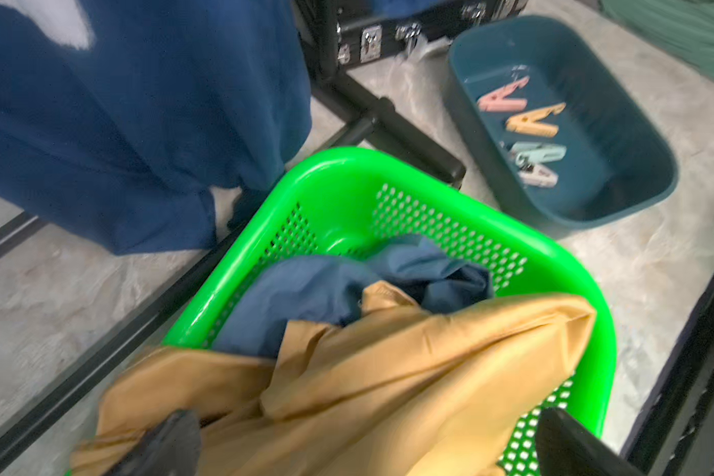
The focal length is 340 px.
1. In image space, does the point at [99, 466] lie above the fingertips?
nope
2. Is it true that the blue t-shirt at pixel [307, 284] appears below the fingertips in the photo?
nope
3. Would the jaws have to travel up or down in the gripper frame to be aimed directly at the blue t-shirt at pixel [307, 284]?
down
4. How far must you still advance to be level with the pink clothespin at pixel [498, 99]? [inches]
approx. 15.4 in
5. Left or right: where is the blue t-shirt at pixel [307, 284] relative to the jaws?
left
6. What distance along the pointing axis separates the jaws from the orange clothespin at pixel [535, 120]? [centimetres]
approx. 37.5 cm
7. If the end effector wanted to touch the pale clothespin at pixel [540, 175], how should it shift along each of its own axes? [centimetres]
right by 19.7 cm, down by 4.0 cm, forward by 30.8 cm
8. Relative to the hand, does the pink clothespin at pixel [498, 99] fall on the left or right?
right
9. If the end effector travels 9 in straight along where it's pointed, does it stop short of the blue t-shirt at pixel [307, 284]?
nope
